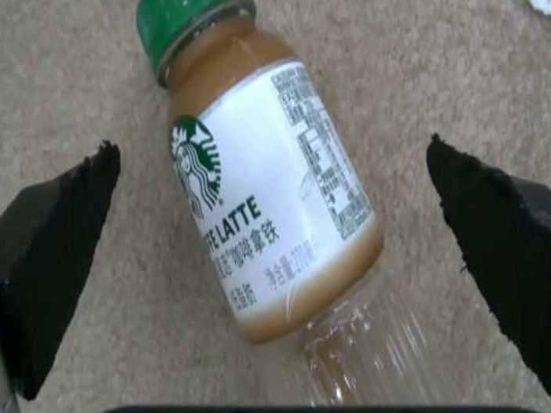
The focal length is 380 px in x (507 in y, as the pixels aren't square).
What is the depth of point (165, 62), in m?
0.124
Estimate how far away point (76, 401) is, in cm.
13.5
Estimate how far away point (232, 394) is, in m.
0.143
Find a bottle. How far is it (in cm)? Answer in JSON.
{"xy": [289, 226], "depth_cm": 10.3}
